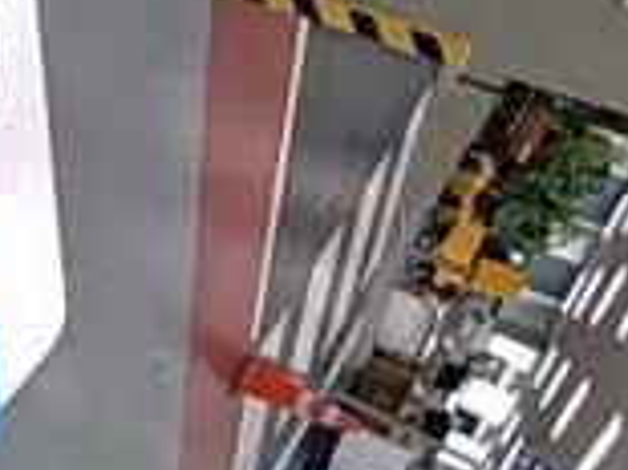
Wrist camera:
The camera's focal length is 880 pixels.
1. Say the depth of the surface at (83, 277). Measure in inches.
107.5in
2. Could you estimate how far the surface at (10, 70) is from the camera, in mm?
604mm
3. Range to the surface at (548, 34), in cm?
247.4cm
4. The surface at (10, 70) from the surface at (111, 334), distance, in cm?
258.9cm
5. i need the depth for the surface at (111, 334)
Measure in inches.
121.9in
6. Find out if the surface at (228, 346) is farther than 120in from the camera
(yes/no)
yes
